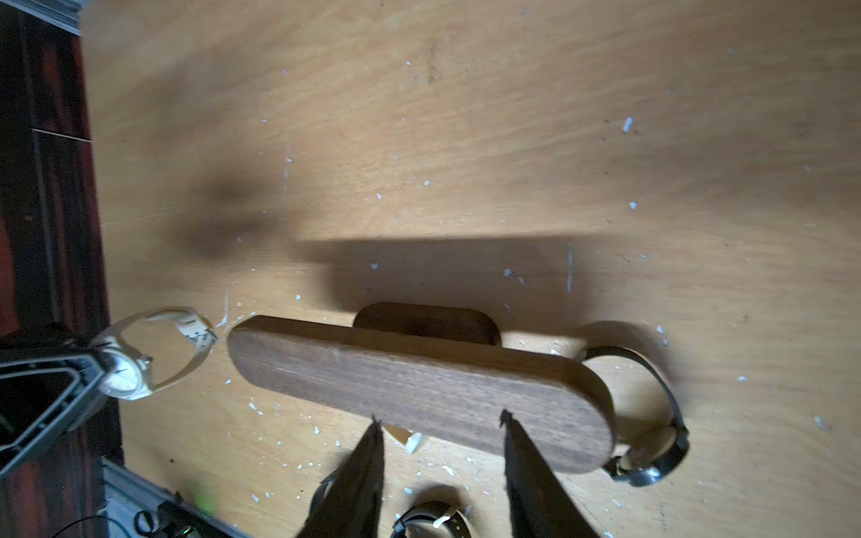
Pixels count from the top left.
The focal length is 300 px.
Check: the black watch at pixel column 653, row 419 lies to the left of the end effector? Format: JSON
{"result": false}
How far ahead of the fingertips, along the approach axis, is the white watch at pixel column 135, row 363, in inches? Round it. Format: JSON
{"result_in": 4}
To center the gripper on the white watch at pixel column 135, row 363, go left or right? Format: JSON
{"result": "left"}
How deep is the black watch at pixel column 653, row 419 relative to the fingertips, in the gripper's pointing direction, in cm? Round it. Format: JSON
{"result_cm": 6}
